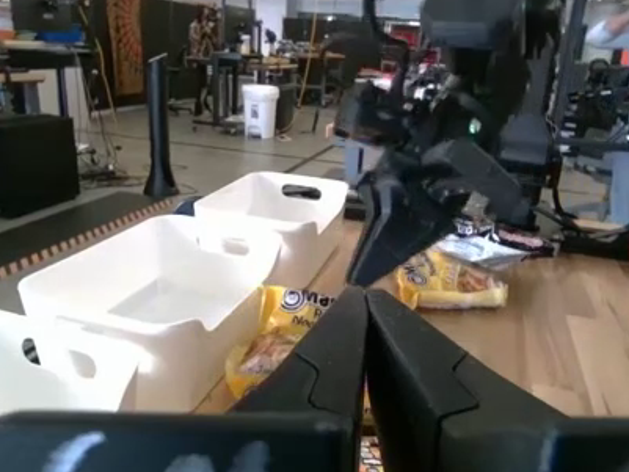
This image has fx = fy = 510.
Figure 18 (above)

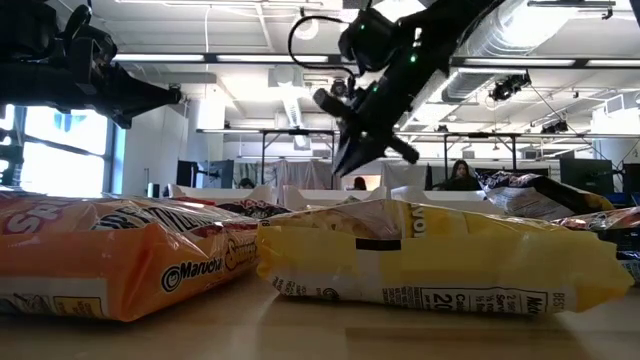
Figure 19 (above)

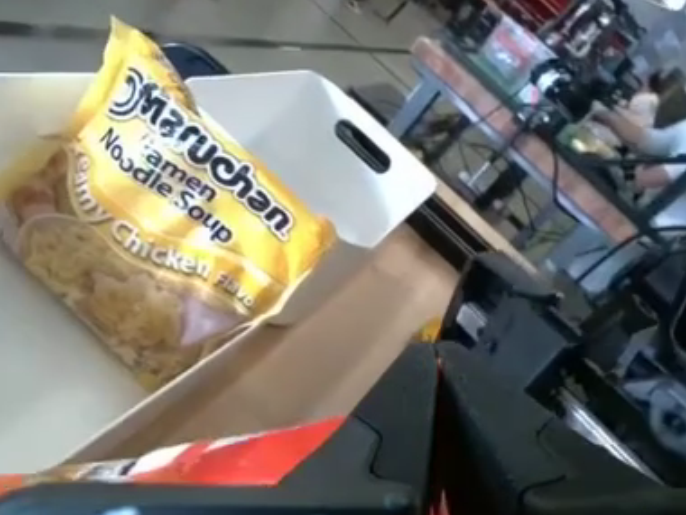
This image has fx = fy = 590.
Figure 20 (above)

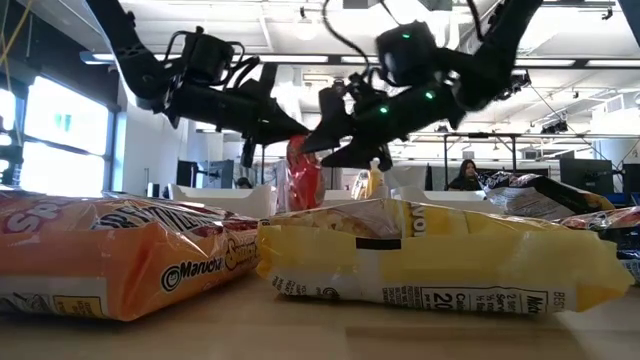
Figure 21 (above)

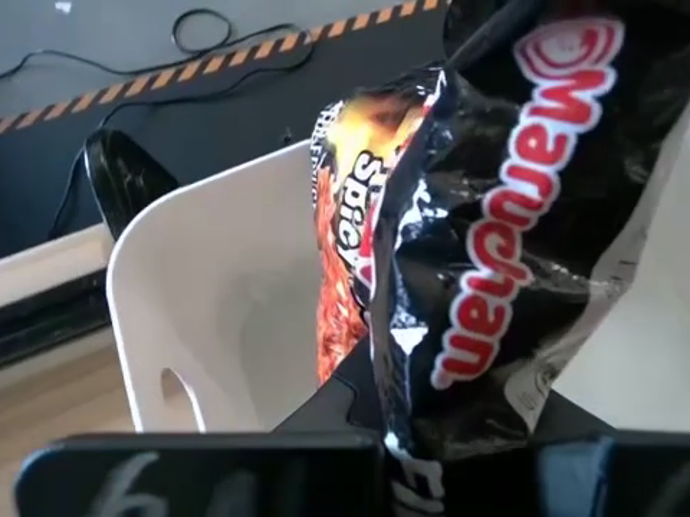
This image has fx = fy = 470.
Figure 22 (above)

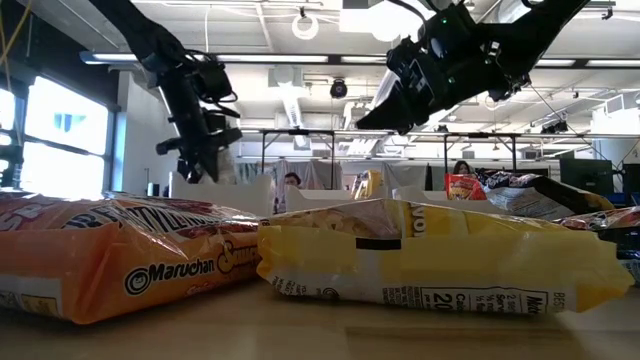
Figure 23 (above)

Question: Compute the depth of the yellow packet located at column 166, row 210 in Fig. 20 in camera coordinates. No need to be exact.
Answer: 10 inches.

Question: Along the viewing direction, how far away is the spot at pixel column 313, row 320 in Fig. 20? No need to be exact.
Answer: The depth is 15 inches.

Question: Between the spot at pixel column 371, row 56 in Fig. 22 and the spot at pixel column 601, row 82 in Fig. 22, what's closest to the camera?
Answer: The spot at pixel column 601, row 82 in Fig. 22 is nearer the lens.

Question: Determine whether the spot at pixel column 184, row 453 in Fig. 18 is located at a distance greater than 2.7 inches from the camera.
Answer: no

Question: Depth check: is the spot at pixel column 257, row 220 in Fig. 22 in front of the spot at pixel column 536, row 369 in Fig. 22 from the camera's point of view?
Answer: no

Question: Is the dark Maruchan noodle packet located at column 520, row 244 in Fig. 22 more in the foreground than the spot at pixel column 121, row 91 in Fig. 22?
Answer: yes

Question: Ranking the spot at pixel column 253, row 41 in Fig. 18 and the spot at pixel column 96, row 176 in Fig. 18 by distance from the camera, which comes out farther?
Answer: The spot at pixel column 253, row 41 in Fig. 18 is further away.

